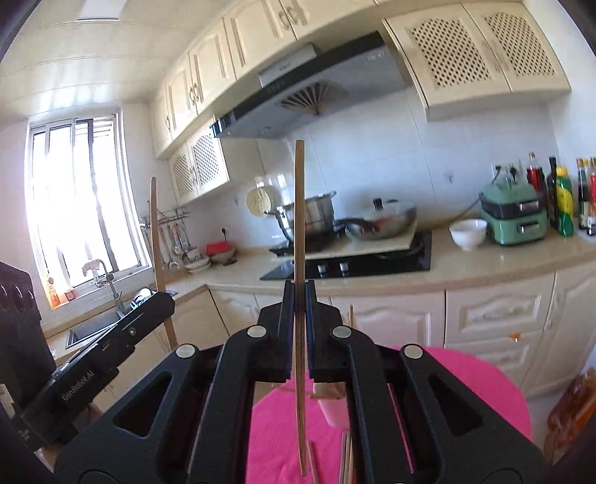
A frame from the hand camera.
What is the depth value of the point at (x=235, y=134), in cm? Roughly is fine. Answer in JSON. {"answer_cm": 110}
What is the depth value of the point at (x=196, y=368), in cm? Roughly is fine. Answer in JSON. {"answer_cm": 6}
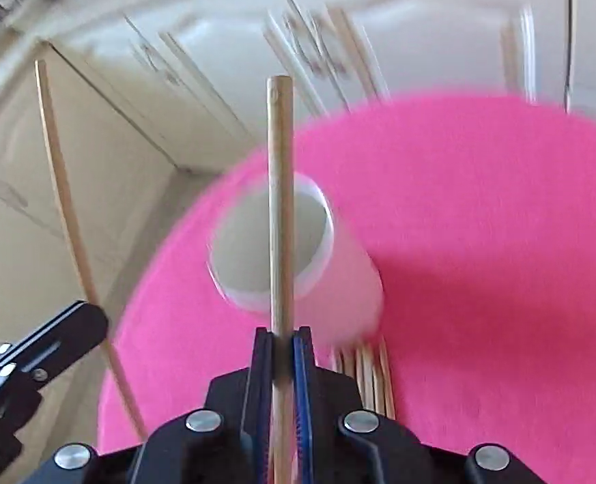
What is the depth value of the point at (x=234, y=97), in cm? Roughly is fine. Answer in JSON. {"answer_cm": 91}
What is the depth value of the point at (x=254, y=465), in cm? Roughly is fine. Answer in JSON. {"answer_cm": 7}
